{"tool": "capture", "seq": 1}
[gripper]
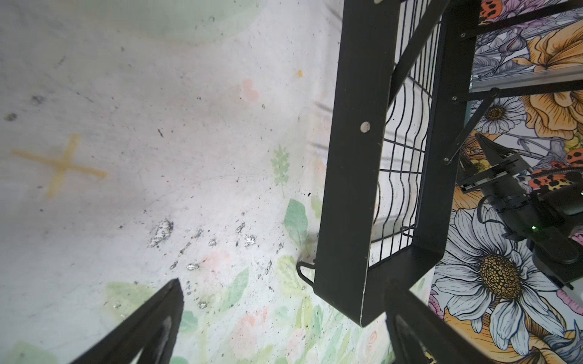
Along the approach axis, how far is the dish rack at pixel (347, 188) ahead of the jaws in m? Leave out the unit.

0.089

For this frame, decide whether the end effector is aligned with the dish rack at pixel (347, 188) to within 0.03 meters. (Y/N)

N

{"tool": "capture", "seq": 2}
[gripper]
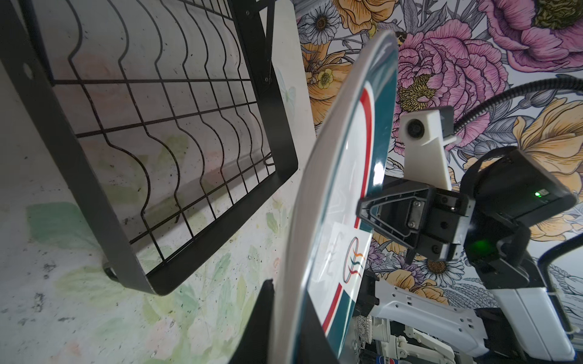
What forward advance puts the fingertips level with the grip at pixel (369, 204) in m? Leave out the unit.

0.103

